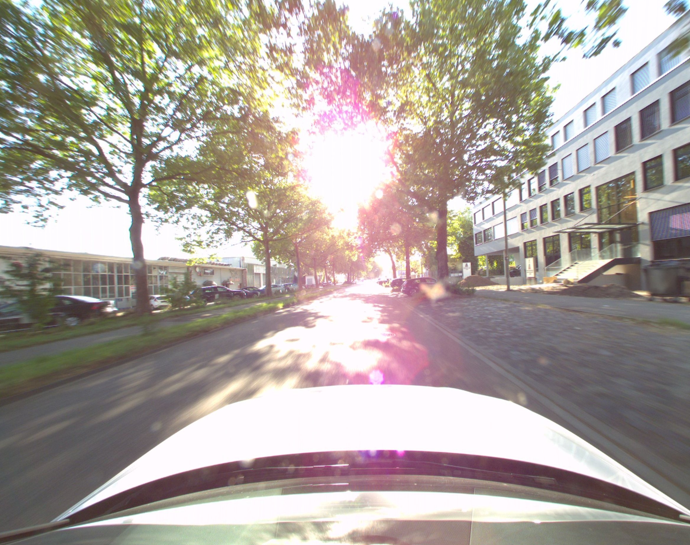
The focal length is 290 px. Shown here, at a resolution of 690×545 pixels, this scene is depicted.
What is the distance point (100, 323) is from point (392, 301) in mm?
13749

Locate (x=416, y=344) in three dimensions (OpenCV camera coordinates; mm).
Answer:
(1626, 1606, 6313)

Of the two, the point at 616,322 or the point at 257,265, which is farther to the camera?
the point at 257,265

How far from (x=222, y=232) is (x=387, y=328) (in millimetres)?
24607

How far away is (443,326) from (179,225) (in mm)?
22740

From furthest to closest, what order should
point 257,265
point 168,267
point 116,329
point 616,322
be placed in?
point 257,265, point 168,267, point 116,329, point 616,322

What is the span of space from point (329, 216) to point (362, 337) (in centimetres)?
2570

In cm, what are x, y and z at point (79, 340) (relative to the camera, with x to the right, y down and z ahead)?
(-759, 194, 879)

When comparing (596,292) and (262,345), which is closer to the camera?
(262,345)

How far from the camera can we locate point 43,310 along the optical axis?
10226mm

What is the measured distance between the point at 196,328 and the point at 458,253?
241ft

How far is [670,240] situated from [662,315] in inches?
617

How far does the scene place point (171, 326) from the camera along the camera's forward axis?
9897mm

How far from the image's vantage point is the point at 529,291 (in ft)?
50.7

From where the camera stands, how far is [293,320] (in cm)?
1119

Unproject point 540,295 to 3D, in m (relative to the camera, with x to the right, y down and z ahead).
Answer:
(9.35, 1.09, 13.01)

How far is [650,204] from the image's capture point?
16.7m

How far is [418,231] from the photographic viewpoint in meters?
24.6

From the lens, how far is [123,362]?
21.2 ft

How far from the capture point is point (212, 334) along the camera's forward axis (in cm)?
963

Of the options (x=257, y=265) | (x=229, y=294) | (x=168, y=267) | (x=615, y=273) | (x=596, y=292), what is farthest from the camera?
(x=257, y=265)

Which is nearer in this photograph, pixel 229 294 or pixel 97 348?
pixel 97 348

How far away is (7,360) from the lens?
6745mm
